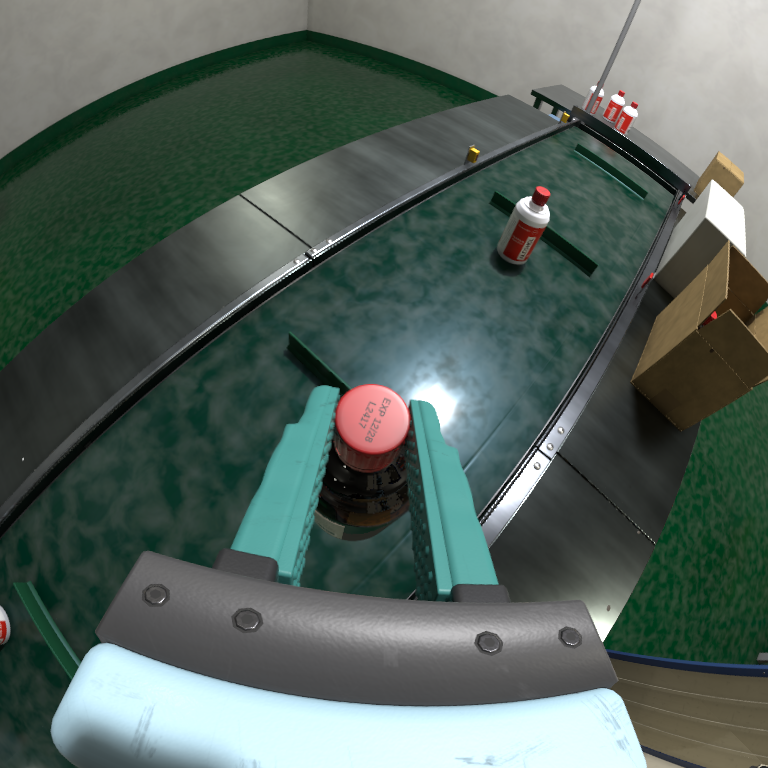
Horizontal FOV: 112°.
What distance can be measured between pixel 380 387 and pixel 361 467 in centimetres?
3.5

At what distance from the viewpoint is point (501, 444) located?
1.945 ft

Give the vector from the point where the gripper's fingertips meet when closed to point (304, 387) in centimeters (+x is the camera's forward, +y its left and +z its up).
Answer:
(42.8, 11.7, 0.6)

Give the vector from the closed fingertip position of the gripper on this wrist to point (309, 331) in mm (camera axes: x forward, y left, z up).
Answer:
(474, 118, 98)

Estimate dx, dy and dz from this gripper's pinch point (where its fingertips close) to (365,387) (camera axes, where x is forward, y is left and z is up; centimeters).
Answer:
(-1.3, 0.2, 1.0)

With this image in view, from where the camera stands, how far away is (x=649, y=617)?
1.13 metres

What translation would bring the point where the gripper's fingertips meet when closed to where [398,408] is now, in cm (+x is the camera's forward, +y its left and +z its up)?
(-1.6, -1.1, 0.2)

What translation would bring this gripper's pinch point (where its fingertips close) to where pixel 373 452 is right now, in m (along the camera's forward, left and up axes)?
(-0.025, -0.001, -0.014)

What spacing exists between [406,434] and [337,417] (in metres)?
0.03

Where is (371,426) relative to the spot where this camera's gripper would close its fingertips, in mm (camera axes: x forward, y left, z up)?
(-20, 0, -4)

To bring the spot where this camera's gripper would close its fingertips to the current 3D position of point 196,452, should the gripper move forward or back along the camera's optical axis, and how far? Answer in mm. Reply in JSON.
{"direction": "forward", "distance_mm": 360}

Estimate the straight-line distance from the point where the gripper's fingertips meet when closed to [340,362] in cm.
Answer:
46.2

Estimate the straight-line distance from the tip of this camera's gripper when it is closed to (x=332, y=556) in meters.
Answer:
0.40

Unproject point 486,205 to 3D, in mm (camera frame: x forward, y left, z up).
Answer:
(862, -247, 430)

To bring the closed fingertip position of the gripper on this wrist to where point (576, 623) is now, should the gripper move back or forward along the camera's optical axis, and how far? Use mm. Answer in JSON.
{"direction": "back", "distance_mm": 113}

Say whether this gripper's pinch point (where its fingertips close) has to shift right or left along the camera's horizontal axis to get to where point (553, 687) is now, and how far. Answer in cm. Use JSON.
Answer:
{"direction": "right", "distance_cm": 3.0}

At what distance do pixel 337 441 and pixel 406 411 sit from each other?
30 millimetres

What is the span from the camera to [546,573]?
0.50 metres

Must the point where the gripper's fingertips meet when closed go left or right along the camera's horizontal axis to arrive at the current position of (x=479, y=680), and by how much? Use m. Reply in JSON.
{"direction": "right", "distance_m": 0.019}

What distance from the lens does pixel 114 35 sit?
185.1 centimetres
